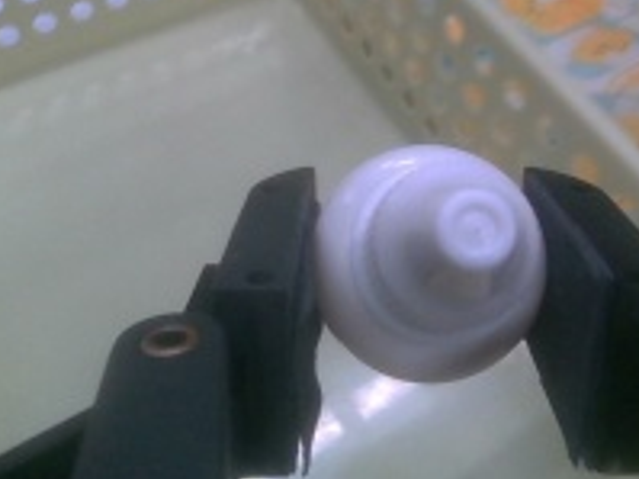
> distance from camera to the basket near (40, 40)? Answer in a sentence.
The z-distance from the camera to the basket near (40, 40) is 0.28 m.
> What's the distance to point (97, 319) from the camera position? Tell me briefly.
The camera is separated from point (97, 319) by 0.24 m.
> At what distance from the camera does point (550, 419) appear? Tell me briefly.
By my estimate, point (550, 419) is 0.22 m from the camera.
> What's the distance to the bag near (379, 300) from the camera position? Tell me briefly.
I can't spot any bag.
